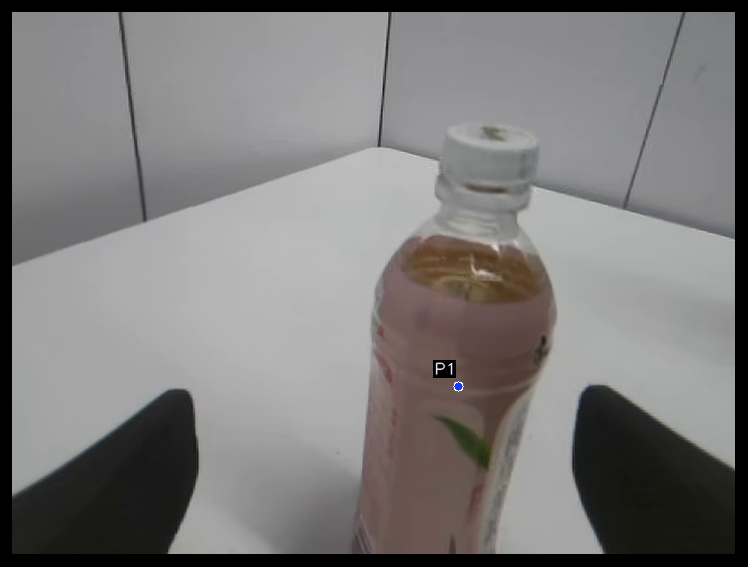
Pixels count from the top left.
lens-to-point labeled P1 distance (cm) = 18
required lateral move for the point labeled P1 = right
